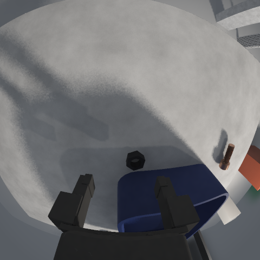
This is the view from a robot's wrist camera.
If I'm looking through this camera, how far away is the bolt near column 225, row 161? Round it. Roughly 19 cm from the viewpoint.
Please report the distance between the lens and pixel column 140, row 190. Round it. It's about 16 cm away.
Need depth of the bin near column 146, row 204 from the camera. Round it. The camera is 13 cm from the bin near column 146, row 204.
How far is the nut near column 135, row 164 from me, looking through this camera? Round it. Roughly 18 cm from the viewpoint.
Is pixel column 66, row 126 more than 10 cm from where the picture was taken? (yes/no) yes
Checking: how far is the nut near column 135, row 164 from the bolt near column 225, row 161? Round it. Estimated: 20 cm.
